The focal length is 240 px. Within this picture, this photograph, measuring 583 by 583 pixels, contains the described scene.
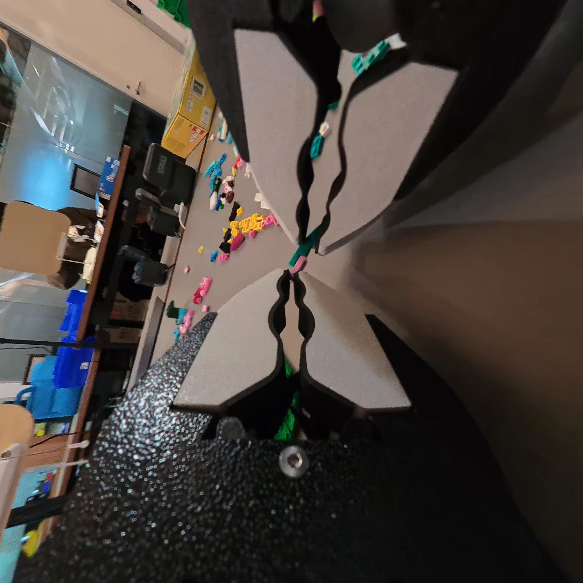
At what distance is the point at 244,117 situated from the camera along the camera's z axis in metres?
0.091

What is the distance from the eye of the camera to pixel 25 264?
4.109 feet

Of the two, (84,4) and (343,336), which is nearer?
(343,336)

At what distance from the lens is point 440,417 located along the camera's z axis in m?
0.061

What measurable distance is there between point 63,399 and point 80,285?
1975 millimetres

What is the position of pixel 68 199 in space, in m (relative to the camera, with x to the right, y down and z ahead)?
(-2.715, -1.126, 2.978)

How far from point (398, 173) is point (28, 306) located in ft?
13.787

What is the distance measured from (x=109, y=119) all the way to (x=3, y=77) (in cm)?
88.1

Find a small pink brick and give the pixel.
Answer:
(298, 264)

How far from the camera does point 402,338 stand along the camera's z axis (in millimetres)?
121

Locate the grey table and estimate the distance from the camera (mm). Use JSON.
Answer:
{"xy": [202, 277], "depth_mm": 370}

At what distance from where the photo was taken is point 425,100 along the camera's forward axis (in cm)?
7.4

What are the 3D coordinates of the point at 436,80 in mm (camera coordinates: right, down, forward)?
(41, -60, 70)

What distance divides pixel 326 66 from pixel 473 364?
0.123m

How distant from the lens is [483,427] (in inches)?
3.58

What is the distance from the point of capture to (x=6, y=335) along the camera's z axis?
110.43 inches

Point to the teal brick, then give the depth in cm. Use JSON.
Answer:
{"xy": [306, 247], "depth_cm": 14.2}

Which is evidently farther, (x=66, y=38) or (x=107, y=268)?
(x=66, y=38)

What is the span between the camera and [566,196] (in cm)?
8.6

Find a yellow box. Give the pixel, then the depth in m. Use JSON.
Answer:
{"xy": [189, 113], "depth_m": 0.476}

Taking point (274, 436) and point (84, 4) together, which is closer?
point (274, 436)
